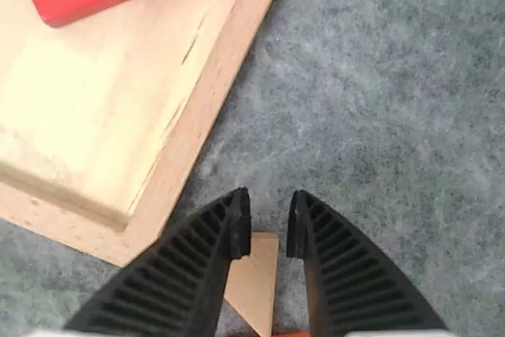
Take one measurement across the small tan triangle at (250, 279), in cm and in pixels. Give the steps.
Physical span ≈ 2.9 cm
Edges: (247, 322), (254, 233)
Span in the image = √((254 − 247)² + (322 − 233)²) = 89 px
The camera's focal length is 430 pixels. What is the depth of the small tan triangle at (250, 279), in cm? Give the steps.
Distance from the camera = focal length × physical span / span in the image = 430 × 2.9 / 89 = 14.0 cm
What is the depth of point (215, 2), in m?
0.141
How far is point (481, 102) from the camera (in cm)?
15.6
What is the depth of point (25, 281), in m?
0.138
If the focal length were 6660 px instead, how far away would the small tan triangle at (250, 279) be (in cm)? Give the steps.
Distance from the camera = focal length × physical span / span in the image = 6660 × 2.9 / 89 = 217.0 cm
